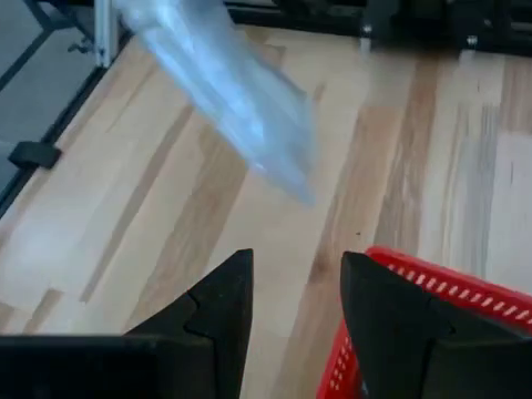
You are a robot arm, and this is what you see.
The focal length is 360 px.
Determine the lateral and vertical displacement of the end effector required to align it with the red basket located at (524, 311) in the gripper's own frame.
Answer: right 154 mm / down 89 mm
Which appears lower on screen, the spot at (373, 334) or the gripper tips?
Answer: the spot at (373, 334)
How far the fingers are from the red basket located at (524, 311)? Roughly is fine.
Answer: 199 mm
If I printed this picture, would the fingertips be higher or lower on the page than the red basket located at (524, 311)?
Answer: higher
